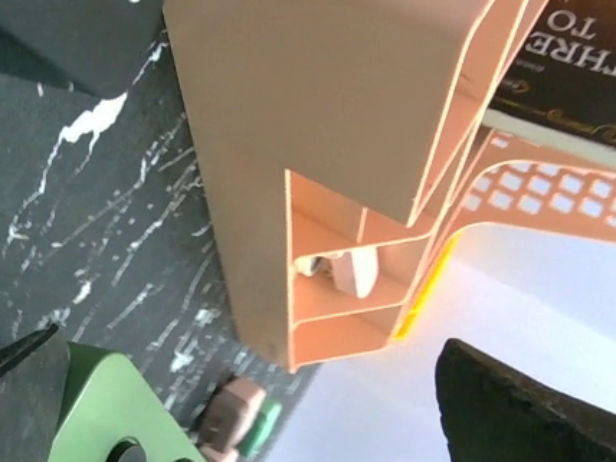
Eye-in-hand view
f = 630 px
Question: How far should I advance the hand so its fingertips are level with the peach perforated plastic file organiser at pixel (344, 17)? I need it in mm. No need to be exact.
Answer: Approx. 55 mm.

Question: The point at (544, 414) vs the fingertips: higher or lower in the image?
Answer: Lower.

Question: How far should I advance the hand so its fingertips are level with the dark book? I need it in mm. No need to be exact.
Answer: Approx. 159 mm.

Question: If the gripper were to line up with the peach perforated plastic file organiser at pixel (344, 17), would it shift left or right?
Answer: Right.

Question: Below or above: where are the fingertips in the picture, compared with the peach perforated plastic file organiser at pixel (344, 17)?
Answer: Below.

